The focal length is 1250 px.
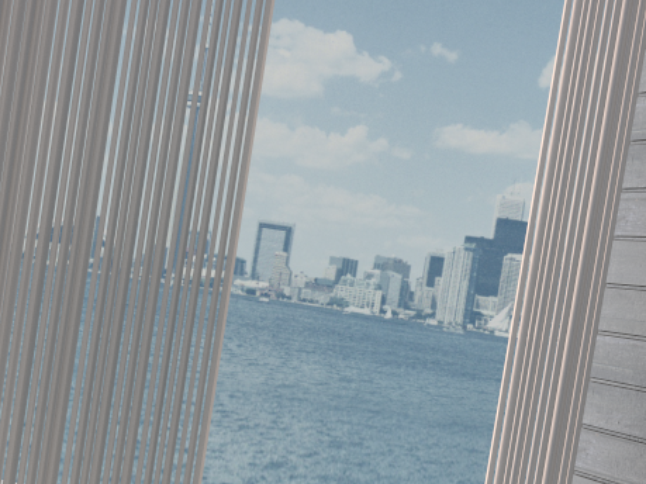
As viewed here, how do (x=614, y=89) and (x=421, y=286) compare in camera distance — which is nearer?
(x=614, y=89)

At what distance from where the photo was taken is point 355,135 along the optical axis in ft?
108

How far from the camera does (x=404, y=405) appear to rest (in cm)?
3241

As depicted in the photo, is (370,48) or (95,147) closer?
(95,147)

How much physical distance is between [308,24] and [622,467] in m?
30.6

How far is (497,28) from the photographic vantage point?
108ft

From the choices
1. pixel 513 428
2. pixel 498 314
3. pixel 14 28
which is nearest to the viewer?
pixel 14 28

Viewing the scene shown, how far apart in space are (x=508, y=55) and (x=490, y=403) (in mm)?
8803

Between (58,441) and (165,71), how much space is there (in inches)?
40.4

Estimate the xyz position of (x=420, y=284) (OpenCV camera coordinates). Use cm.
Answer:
(247, 112, 3254)

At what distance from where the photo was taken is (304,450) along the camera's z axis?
107 feet

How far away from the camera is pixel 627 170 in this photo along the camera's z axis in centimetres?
342

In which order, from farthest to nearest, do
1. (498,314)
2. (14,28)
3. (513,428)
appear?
(498,314)
(513,428)
(14,28)

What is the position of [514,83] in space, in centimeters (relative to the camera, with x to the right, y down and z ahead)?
(477, -395, 3270)

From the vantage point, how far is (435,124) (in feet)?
108

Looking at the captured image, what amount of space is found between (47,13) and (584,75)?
65.0 inches

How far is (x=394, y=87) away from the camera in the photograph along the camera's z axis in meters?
32.9

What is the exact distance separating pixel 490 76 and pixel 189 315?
98.5 feet

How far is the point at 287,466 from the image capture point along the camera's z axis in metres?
32.5

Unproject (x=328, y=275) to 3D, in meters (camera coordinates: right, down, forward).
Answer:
(0.14, 0.87, 32.74)

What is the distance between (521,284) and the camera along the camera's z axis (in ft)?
12.6

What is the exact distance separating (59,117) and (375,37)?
30.2 meters
